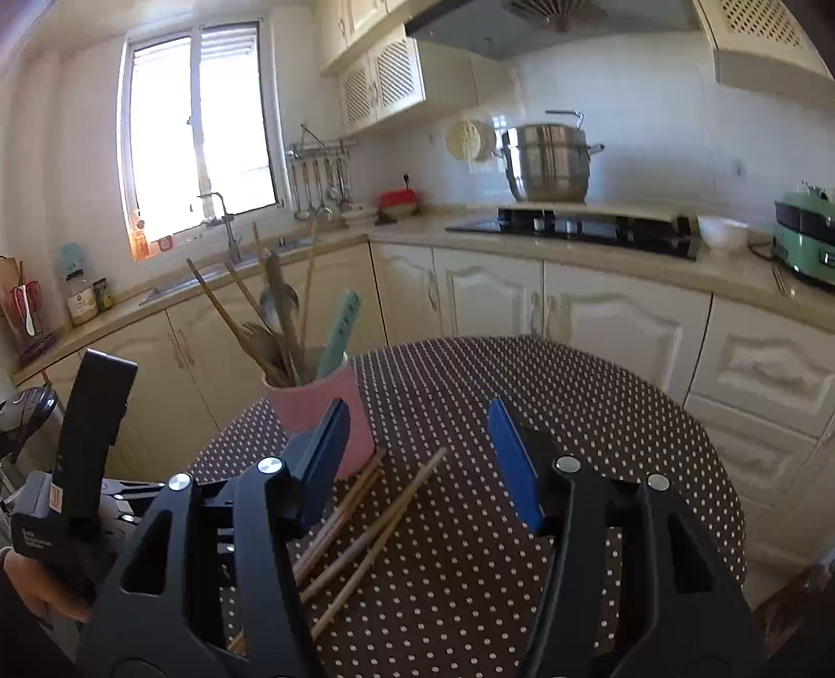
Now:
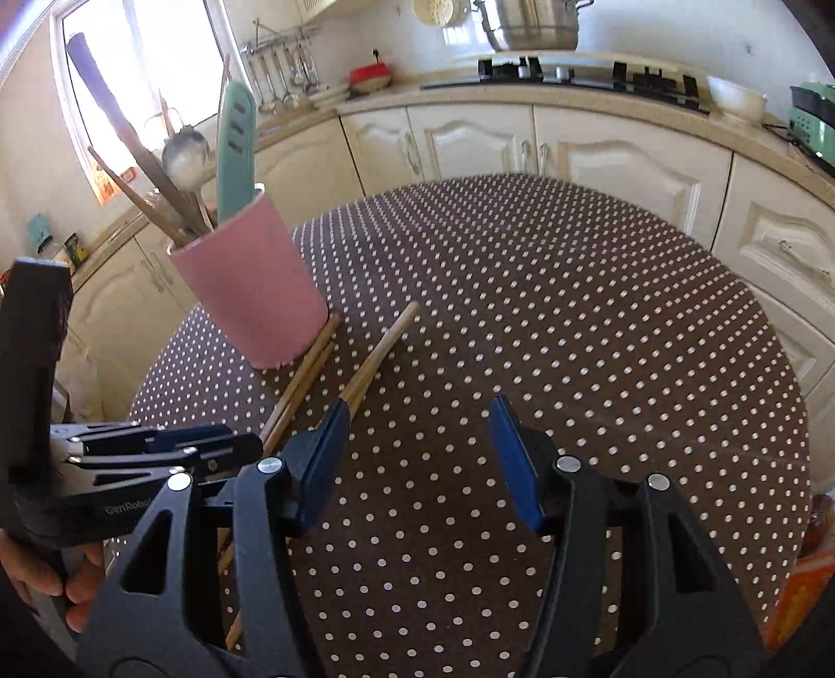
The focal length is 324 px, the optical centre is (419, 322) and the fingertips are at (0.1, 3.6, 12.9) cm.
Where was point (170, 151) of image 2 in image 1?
[268, 300]
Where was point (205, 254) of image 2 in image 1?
[301, 398]
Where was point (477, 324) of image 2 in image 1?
[487, 465]
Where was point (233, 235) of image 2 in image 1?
[324, 389]
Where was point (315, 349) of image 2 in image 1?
[367, 472]
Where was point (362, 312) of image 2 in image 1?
[403, 448]
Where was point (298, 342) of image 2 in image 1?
[353, 464]
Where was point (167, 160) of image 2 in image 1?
[267, 309]
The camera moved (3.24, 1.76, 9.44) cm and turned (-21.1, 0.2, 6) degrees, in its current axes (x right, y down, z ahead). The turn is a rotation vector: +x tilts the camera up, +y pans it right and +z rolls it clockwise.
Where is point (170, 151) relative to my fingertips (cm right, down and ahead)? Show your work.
In image 1: (268, 300)
Lens distortion: too large to triangulate
Depth ≈ 15.0 cm
Right of the camera ≈ -17.3 cm
Down from the camera ≈ -11.9 cm
Offset = (right, down, depth) - fingertips = (-17.3, -11.9, 15.0) - (0.1, 3.6, 12.9) = (-17.4, -15.5, 2.1) cm
Between the fingers? no
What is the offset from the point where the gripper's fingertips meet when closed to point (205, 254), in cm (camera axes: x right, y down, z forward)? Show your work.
In image 1: (301, 398)
Lens distortion: too large to triangulate
Depth ≈ 15.4 cm
Right of the camera ≈ -12.3 cm
Down from the camera ≈ -3.9 cm
Offset = (right, down, depth) - fingertips = (-12.3, -3.9, 15.4) - (0.1, 3.6, 12.9) = (-12.4, -7.5, 2.5) cm
Between the fingers? no
